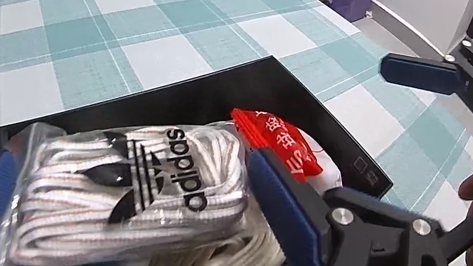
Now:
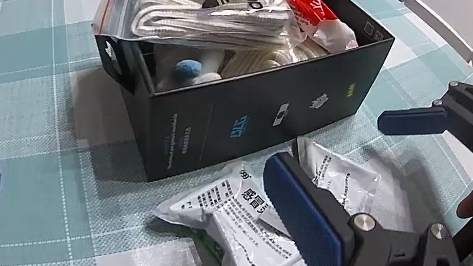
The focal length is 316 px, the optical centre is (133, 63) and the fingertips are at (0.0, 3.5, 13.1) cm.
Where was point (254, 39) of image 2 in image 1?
[195, 243]
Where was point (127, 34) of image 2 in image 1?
[6, 261]
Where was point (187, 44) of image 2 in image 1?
[93, 261]
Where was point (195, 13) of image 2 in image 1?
[102, 225]
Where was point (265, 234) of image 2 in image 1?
out of view
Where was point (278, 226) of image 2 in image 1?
out of view
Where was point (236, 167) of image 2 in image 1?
out of view
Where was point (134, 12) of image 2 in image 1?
[17, 221]
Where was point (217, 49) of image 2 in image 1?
[140, 257]
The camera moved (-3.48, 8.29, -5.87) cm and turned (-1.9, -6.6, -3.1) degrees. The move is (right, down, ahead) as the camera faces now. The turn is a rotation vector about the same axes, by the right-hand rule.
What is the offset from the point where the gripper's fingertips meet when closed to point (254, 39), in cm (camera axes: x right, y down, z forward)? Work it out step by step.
In image 1: (195, 243)
Lens distortion: too large to triangulate
Depth by eye ≈ 16.9 cm
Right of the camera ≈ 6.9 cm
Down from the camera ≈ -1.4 cm
Offset = (right, down, depth) − fingertips = (6.9, -1.4, 16.9) − (0.0, 3.5, 13.1) = (6.9, -4.9, 3.8) cm
Between the fingers? no
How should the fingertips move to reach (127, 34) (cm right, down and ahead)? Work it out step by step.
In image 1: (6, 261)
Lens distortion: too large to triangulate
Depth by eye ≈ 15.9 cm
Right of the camera = (x − centre x) × depth ÷ focal length = (127 − 133) × 15.9 ÷ 316 = -0.3 cm
Down from the camera = (y − centre y) × depth ÷ focal length = (34 − 63) × 15.9 ÷ 316 = -1.5 cm
Offset = (right, down, depth) − fingertips = (-0.3, -1.5, 15.9) − (0.0, 3.5, 13.1) = (-0.3, -5.0, 2.8) cm
Between the fingers? no
